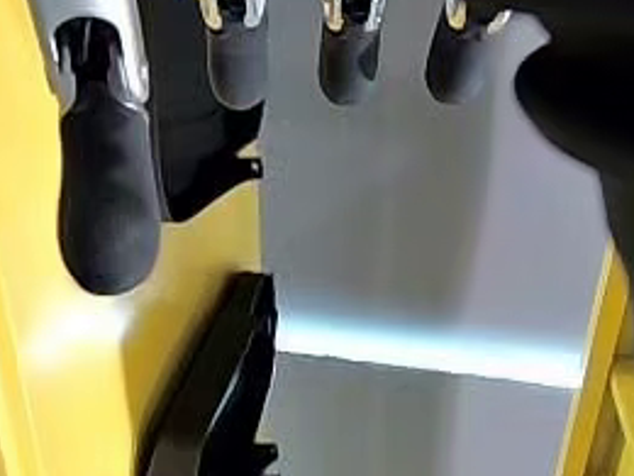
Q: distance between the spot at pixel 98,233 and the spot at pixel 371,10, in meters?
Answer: The distance is about 0.104 m.
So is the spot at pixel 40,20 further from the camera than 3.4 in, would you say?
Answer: yes
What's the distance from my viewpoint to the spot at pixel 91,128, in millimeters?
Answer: I'd say 124 mm.
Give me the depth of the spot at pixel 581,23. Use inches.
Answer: I'd estimate 2.3 in.
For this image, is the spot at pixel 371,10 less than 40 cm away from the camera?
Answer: yes
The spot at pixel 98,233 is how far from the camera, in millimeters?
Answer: That's 125 mm.
